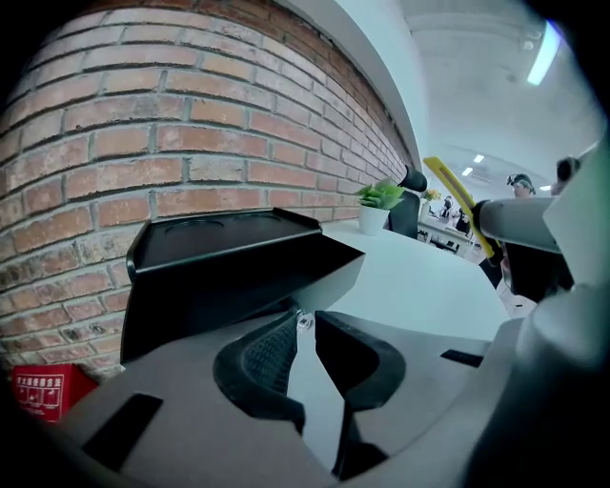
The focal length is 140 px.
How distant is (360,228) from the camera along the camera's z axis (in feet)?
1.72

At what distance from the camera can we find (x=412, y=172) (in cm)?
90.0

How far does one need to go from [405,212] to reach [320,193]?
3.161 ft

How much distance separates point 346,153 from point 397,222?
78.1 cm

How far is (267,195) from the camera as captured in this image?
355 millimetres

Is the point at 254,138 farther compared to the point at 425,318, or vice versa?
the point at 254,138

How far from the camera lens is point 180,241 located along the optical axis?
136mm

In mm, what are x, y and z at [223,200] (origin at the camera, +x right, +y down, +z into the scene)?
(-177, -90, 280)

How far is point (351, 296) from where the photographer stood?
20.1 centimetres

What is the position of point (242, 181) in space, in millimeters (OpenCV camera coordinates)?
(-142, -137, 295)

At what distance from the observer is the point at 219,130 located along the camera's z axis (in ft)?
0.71

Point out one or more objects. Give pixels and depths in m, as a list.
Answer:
- box (219, 257): 0.129 m

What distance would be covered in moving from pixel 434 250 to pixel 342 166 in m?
0.50

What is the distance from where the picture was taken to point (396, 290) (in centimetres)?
22.2

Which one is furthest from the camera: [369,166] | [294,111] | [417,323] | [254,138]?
[369,166]

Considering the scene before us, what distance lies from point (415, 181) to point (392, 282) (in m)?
1.16

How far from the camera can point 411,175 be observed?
90.6cm
